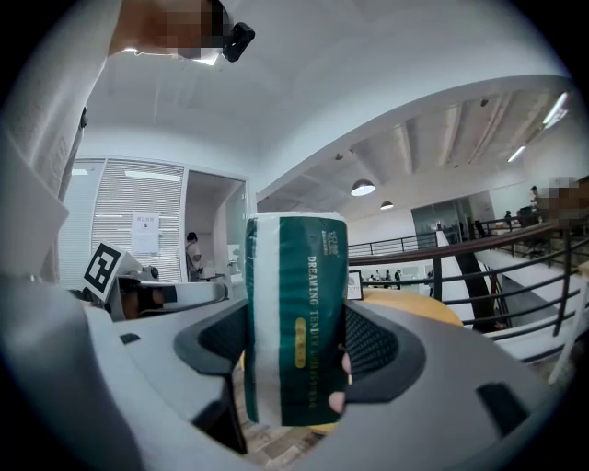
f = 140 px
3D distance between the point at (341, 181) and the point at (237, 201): 399.9 centimeters
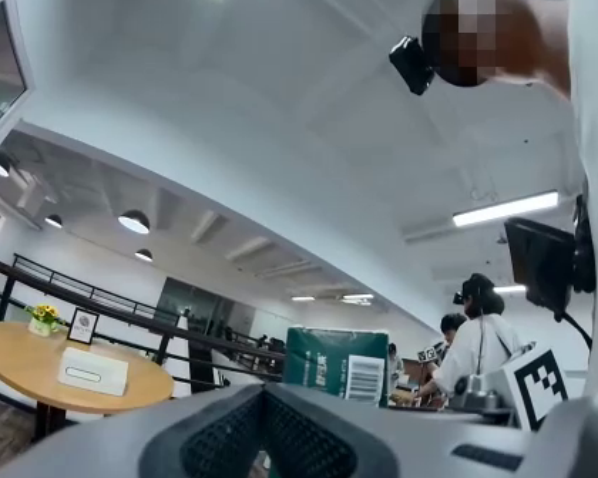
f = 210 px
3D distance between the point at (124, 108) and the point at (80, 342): 195.3 centimeters
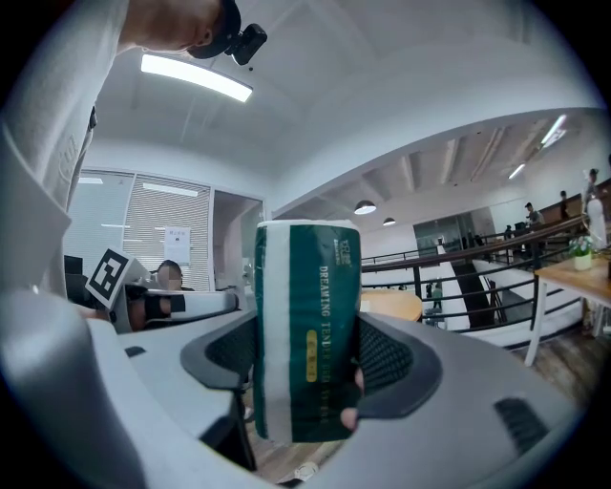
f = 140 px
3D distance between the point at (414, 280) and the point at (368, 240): 568.3 centimeters
